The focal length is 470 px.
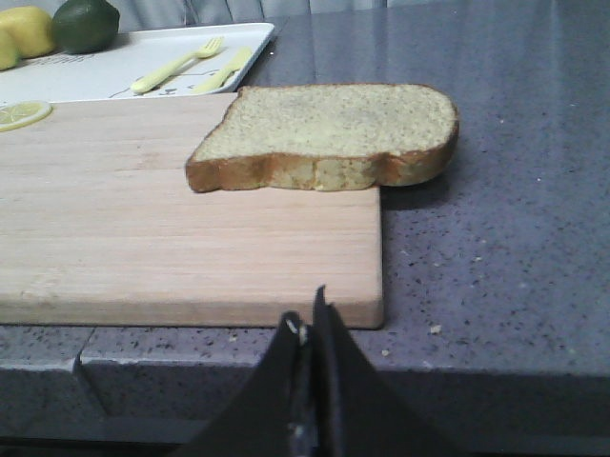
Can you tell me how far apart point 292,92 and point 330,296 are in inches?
7.35

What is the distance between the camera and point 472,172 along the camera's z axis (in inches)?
10.87

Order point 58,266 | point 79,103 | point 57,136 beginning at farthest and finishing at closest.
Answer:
point 79,103 → point 57,136 → point 58,266

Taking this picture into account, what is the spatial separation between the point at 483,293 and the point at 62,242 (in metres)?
0.20

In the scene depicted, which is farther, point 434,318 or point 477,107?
point 477,107

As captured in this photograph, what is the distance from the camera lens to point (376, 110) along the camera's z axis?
0.28 m

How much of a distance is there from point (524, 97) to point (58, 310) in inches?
13.43

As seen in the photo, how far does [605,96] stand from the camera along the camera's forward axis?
0.35 m

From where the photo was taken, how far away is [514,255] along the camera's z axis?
21.3 cm

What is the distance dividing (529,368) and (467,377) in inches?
0.83

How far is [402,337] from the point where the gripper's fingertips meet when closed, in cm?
7.5

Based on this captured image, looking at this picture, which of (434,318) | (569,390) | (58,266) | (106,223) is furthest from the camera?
(106,223)

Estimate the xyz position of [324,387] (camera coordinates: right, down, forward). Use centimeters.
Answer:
(0.4, 3.0, 8.4)

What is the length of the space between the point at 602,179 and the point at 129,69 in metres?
0.47

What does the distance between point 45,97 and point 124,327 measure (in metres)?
0.37

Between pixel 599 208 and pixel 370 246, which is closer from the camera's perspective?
pixel 370 246

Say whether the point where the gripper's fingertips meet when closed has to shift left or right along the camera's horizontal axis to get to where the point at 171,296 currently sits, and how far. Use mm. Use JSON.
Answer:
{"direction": "left", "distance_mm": 56}

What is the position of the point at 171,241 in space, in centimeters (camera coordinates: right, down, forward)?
(-6.2, 1.1, 22.2)

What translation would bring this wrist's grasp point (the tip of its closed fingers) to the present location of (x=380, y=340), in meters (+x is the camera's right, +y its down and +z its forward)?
(0.027, 0.015, 0.064)

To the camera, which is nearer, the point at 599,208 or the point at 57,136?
the point at 599,208

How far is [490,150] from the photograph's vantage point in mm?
295

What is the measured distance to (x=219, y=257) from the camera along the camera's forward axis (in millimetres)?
208

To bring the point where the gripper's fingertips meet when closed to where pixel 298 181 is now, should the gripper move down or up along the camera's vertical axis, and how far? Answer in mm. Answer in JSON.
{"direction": "up", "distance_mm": 51}

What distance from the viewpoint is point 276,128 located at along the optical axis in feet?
0.91

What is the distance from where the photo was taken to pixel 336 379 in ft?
0.27

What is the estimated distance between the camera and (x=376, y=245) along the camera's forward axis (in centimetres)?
20.5

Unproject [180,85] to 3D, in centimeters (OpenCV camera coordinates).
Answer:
(-12.0, -13.0, 46.4)
